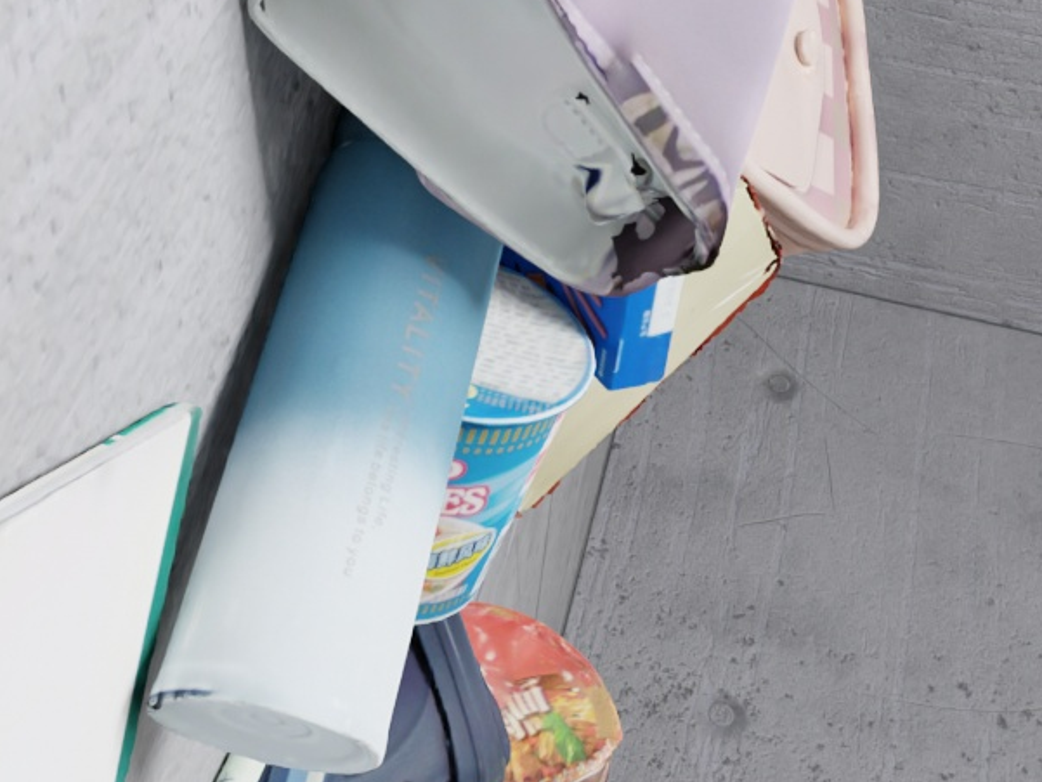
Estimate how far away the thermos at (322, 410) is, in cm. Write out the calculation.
Edges: (406, 161), (213, 747)
Actual size parallel to the image plane ~ 18.2 cm
Size in the image = sqrt((406 - 213)**2 + (747 - 161)**2) = 617 px
Focal length ~ 1590 px
Distance = focal length * actual size / size in the image = 1590 * 18.2 / 617 = 46.9 cm
